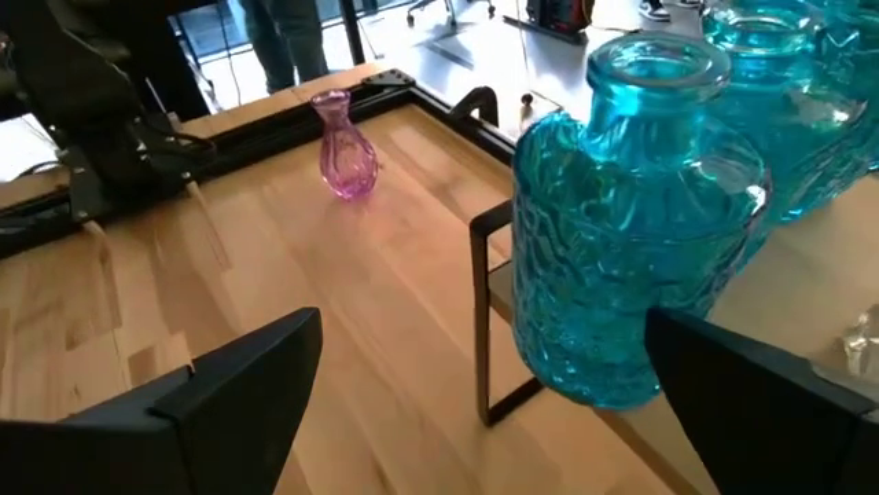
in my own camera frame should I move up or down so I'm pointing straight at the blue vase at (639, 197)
Up
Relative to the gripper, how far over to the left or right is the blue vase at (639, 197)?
Right by 32 millimeters
